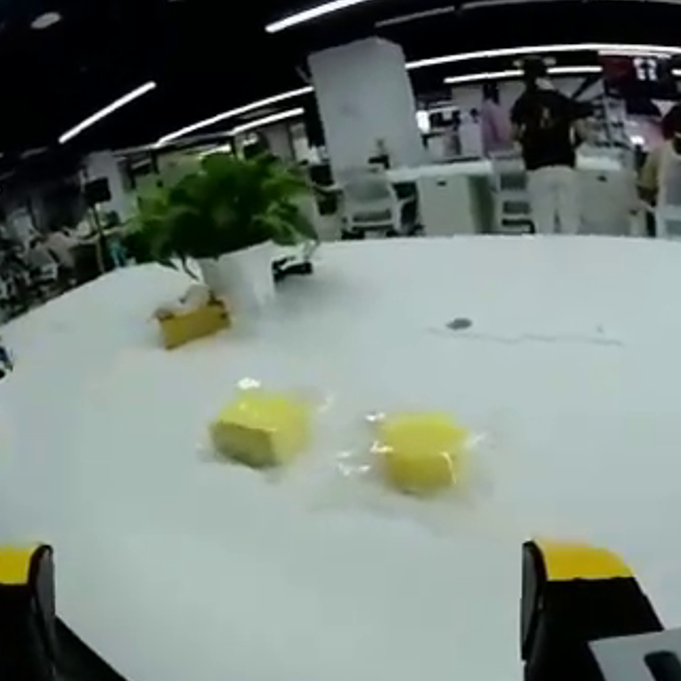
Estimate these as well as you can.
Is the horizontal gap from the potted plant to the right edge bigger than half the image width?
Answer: Yes
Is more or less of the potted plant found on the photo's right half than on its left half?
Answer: Less
